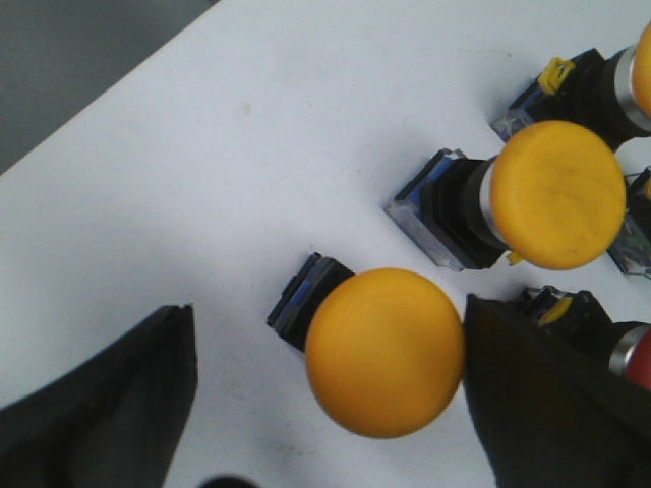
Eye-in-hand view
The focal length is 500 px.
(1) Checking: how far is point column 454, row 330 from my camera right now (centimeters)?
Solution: Roughly 11.8 cm.
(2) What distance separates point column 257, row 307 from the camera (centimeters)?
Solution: 18.1 cm, roughly.
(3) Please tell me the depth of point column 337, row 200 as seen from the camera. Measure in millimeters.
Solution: Roughly 191 mm from the viewpoint.
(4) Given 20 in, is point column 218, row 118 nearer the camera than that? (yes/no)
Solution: yes
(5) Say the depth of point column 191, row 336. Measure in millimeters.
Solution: Roughly 120 mm.
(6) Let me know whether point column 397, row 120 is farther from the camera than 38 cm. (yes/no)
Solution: no
